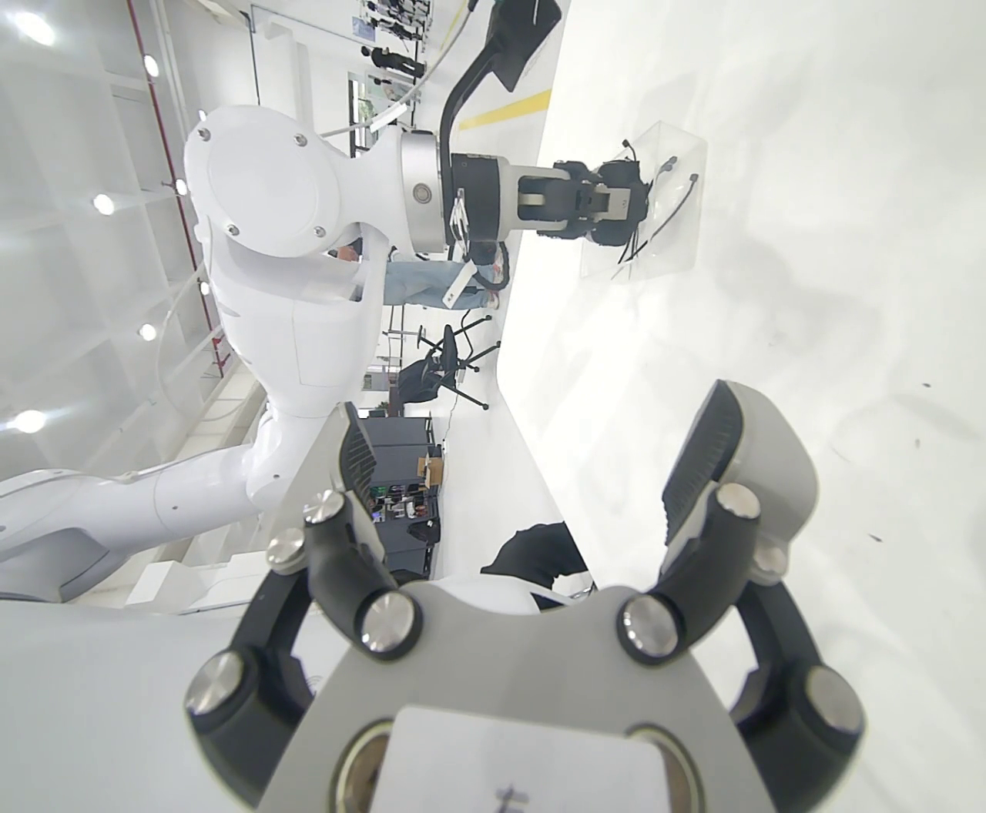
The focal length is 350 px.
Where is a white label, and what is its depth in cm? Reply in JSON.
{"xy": [447, 761], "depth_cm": 4.2}
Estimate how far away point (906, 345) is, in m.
0.146
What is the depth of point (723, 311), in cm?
22.5
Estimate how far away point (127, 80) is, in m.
4.195
